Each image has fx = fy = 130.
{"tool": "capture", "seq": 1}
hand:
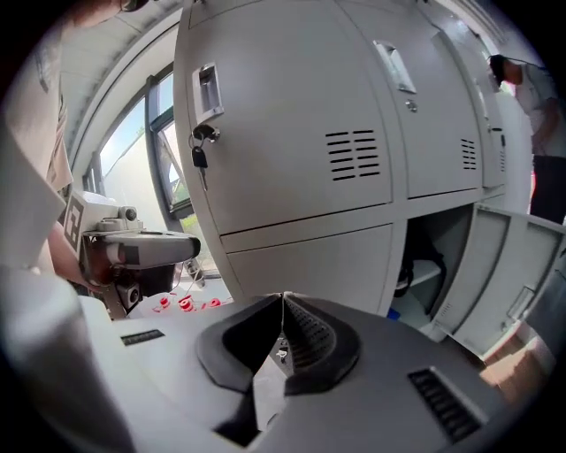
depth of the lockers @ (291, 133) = 142 millimetres.
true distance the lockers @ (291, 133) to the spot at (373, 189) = 129 millimetres.
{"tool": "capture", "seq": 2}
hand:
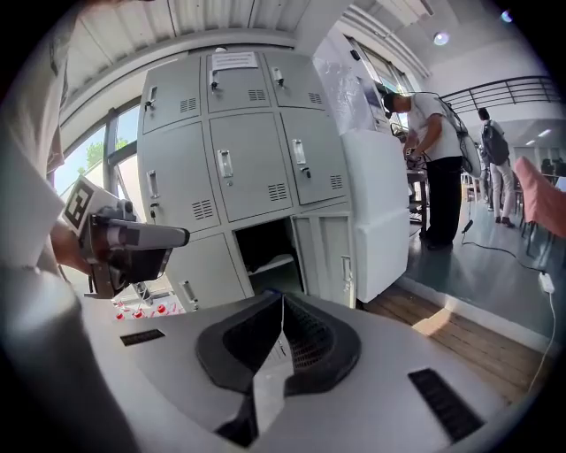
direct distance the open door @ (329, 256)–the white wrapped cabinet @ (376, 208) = 429 millimetres.
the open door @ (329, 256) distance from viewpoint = 463 millimetres.
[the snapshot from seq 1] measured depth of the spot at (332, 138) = 140 millimetres.
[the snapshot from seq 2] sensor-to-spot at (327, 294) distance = 512 millimetres.
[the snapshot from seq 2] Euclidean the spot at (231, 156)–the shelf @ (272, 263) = 491 millimetres.
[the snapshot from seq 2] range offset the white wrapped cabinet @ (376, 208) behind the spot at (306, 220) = 136 millimetres.
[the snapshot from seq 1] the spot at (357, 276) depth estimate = 200 millimetres.
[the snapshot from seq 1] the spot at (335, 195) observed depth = 163 millimetres.
